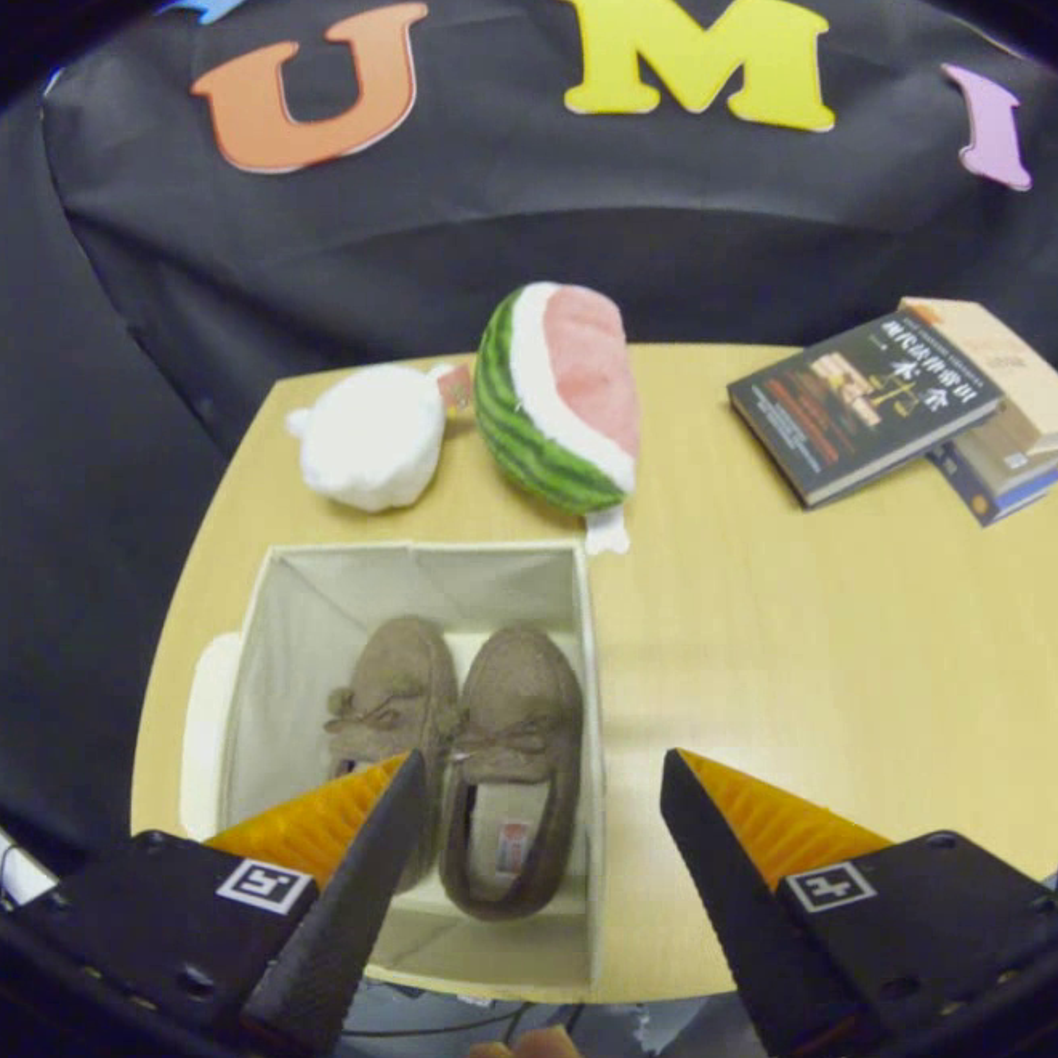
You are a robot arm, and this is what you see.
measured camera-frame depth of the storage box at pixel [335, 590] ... 31.2 cm
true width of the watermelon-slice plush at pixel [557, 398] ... 13.6 cm
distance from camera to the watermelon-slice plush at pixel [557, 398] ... 39.7 cm
